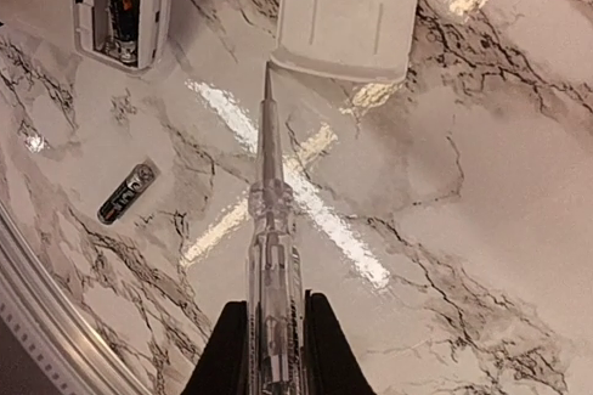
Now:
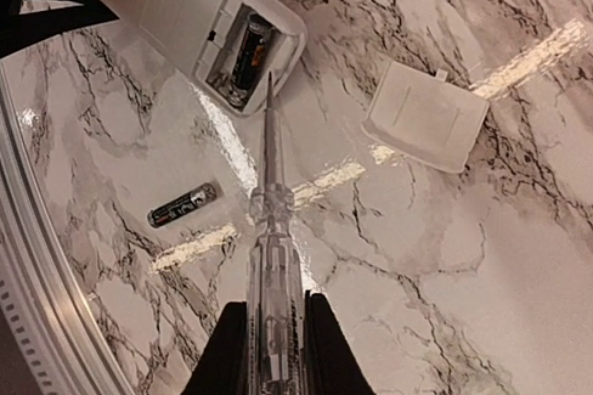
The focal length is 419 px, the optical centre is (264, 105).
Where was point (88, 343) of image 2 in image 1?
[97, 355]
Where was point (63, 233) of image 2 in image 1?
[41, 252]
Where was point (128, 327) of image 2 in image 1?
[123, 331]
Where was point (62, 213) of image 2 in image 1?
[33, 232]
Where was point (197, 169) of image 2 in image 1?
[129, 152]
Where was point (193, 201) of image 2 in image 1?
[130, 187]
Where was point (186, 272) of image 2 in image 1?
[153, 263]
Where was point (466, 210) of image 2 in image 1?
[425, 125]
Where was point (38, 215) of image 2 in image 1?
[15, 240]
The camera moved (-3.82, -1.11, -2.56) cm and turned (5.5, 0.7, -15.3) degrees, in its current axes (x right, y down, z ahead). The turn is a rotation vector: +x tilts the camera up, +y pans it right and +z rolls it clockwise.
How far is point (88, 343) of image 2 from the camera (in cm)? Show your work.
Same point in image 1: (97, 355)
Lens distortion: too large to triangulate
Estimated depth ≈ 24.9 cm
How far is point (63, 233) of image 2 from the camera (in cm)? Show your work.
Same point in image 1: (41, 252)
Lens distortion: too large to triangulate
Estimated depth ≈ 25.8 cm
